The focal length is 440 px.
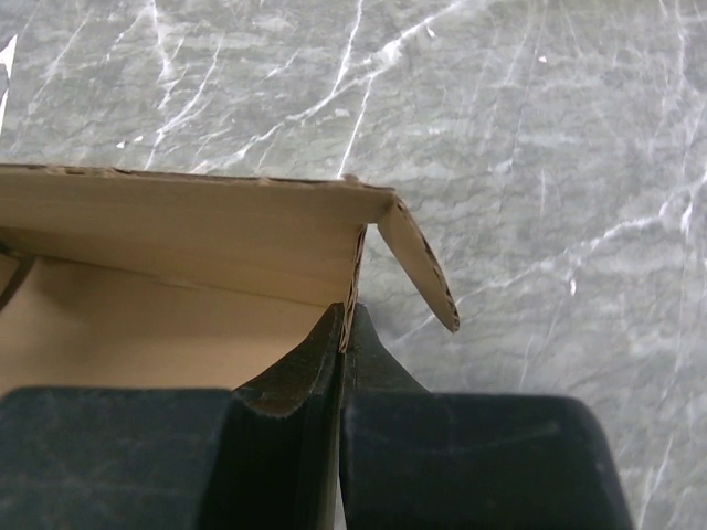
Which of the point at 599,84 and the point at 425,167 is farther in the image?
the point at 599,84

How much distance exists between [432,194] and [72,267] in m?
0.21

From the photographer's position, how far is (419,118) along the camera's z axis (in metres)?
0.27

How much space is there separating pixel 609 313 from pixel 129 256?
10.51 inches

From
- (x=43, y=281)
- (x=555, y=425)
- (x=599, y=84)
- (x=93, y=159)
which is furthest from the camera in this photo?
(x=599, y=84)

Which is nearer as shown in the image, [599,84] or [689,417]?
[689,417]

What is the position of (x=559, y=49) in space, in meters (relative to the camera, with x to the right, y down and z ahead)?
(0.133, -0.144, 0.290)

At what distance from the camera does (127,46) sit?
26.6 centimetres

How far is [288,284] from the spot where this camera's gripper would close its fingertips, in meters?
0.07

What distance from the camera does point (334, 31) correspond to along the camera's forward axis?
27.9cm

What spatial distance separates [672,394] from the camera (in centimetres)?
25.0

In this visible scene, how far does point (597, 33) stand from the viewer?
295mm

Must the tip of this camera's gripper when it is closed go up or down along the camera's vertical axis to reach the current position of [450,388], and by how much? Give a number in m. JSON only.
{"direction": "down", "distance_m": 0.051}

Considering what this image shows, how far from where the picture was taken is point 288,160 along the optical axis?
26.0 centimetres

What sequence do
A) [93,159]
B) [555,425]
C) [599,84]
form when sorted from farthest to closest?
[599,84]
[93,159]
[555,425]

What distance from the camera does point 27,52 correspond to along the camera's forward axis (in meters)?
0.26

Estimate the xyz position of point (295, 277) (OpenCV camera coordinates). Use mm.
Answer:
(-31, 7, 204)

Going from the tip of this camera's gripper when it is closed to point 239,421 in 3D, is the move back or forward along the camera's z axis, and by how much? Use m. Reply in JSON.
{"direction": "back", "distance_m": 0.112}

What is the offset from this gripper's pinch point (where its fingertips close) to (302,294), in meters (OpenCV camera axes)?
(-0.025, -0.002, 0.074)

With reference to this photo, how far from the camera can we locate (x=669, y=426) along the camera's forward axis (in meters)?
0.25

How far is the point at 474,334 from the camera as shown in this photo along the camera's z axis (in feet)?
0.81

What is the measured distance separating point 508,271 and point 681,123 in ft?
0.53

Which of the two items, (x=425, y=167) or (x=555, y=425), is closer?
(x=555, y=425)

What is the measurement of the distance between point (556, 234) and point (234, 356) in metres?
0.20

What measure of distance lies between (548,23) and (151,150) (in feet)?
0.89

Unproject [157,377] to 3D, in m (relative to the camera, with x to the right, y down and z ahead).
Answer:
(-0.106, 0.059, 0.223)

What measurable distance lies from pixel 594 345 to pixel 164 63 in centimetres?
31.0
